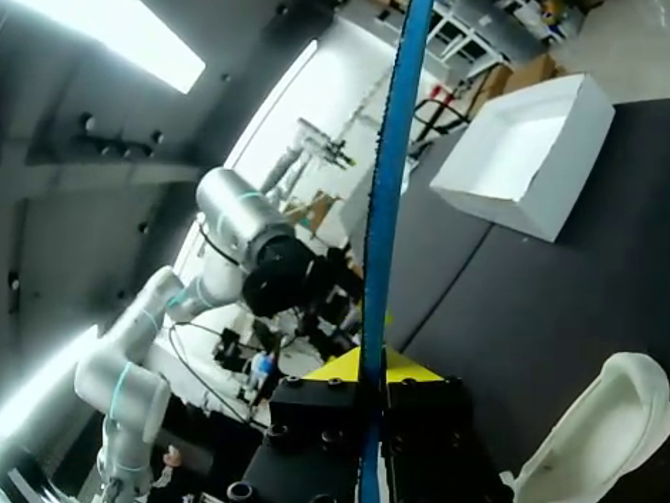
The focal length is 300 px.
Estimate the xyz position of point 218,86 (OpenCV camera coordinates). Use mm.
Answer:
(-1894, -2522, 3962)

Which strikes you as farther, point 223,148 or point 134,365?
point 223,148

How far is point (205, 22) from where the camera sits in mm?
2702

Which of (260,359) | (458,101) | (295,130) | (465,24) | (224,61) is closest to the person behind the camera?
(295,130)

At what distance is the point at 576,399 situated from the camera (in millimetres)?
217

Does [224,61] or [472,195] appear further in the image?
[224,61]

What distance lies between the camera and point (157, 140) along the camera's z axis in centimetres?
337.9

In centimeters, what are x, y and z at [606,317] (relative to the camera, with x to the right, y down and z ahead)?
(30.0, 7.9, 23.1)

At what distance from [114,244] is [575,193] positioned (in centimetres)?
503.7

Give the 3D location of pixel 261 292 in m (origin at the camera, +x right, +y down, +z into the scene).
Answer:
(-0.083, 0.046, 0.330)

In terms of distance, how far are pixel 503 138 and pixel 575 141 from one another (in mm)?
355

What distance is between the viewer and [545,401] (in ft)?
0.838

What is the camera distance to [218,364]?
4.346 m

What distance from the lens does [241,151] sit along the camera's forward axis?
451.1cm

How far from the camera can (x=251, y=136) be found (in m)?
4.439

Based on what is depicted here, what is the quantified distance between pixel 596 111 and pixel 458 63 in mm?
5140

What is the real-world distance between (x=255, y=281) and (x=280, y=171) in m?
1.338

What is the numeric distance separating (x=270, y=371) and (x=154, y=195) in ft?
12.716

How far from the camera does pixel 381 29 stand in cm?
400.3

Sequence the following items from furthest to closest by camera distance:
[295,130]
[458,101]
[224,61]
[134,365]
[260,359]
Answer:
[458,101], [224,61], [260,359], [295,130], [134,365]

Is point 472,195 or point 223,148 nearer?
point 472,195

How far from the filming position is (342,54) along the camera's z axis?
13.859 feet

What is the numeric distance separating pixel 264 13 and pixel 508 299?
5.109 meters
